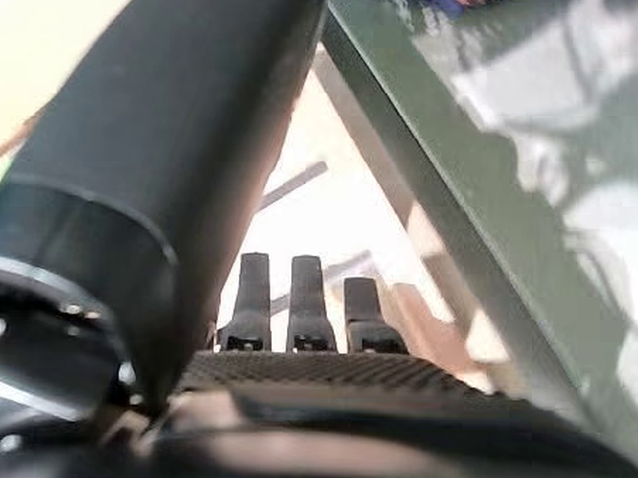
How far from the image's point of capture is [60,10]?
261 millimetres

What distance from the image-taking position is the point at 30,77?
0.288 meters

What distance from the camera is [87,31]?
27.9 centimetres

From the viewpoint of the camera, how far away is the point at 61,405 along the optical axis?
0.048 meters

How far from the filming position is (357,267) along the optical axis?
269 millimetres

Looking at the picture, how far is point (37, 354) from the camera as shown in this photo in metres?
0.049

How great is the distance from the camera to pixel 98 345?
0.169ft
